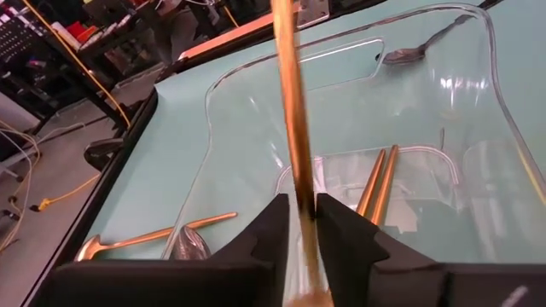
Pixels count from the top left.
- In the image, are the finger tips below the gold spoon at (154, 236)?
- No.
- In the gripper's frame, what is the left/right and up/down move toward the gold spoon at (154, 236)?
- Shift 13 cm left and 12 cm down.
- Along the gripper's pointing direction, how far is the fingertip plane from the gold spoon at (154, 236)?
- Around 14 cm to go.
